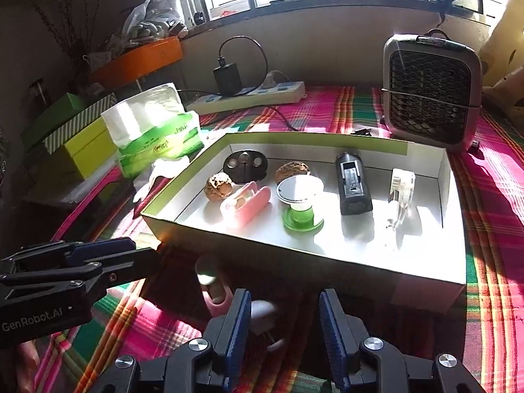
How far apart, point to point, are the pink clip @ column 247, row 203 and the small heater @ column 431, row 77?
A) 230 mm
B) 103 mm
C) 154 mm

A

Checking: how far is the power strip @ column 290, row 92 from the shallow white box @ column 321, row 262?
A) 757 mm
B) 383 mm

B

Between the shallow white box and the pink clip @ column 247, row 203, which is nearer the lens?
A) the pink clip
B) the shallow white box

B

